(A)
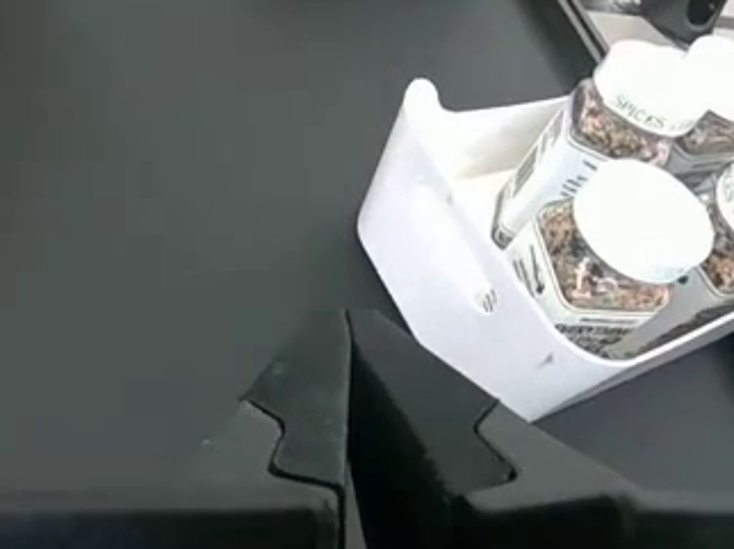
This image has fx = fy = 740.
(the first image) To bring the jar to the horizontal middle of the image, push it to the left.
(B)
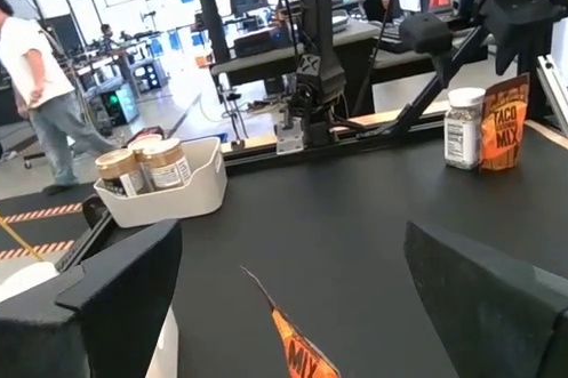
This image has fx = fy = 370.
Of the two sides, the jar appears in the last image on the right.
